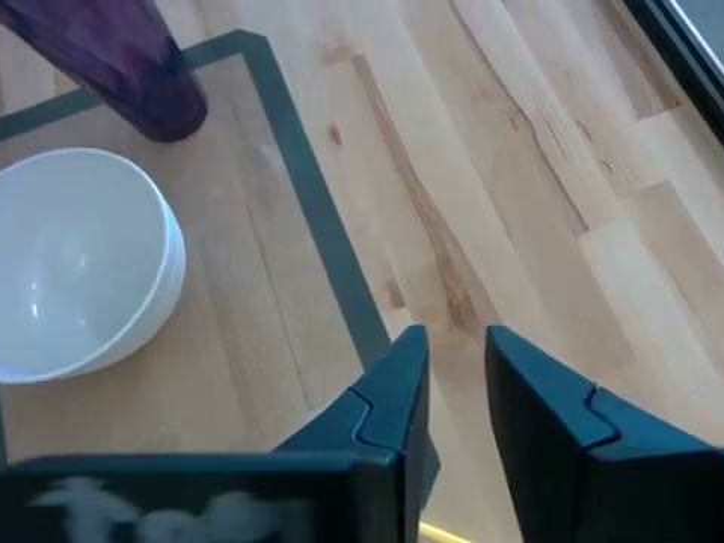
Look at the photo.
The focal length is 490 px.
**Question:** How far should the hand move laterally to line up with the white bowl at <62, 240>?
a. right 262 mm
b. left 262 mm
**Answer:** b.

